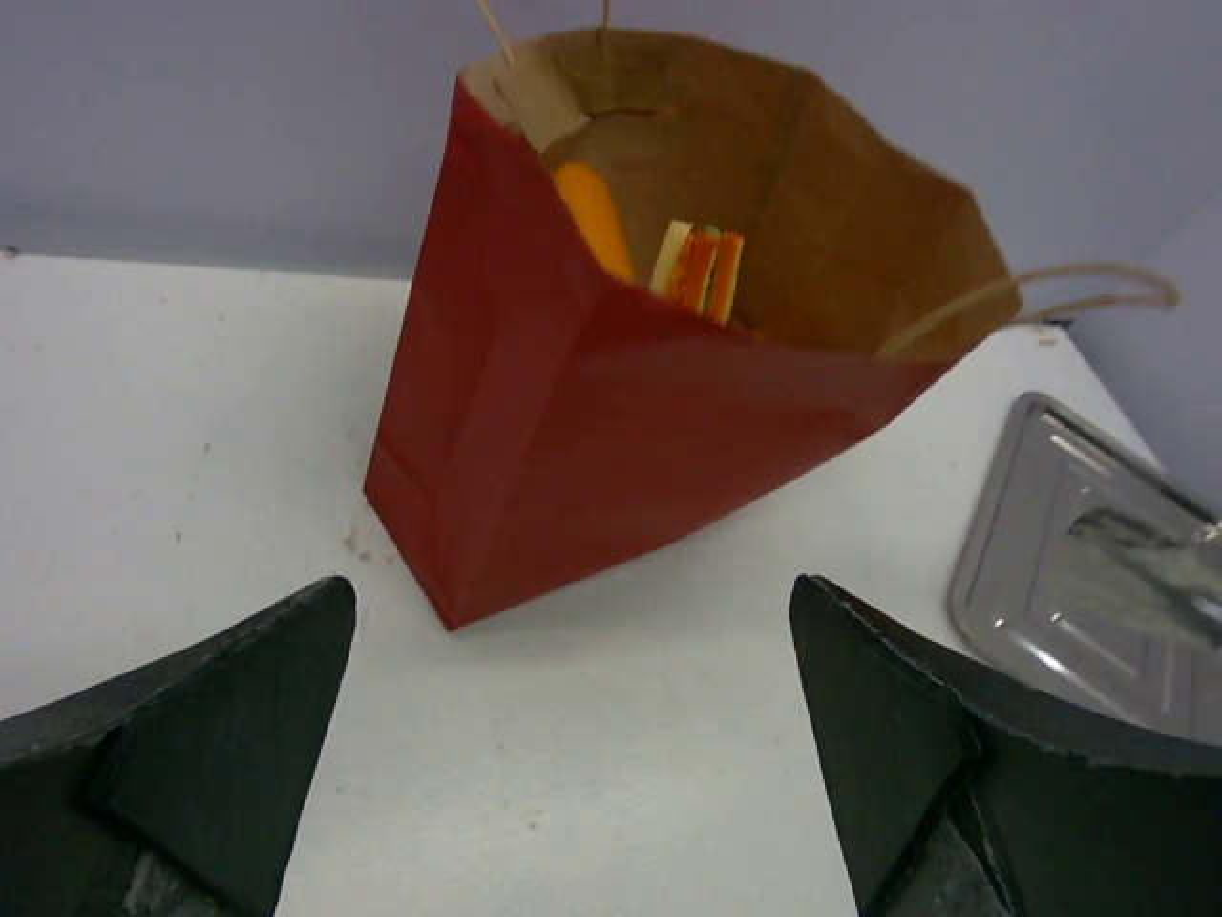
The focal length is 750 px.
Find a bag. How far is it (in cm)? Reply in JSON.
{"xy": [575, 421], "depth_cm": 30.5}
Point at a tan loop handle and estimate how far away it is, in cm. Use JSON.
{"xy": [1165, 297], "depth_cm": 79.8}
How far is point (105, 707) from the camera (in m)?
0.082
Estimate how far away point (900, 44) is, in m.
0.539
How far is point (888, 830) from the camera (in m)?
0.100
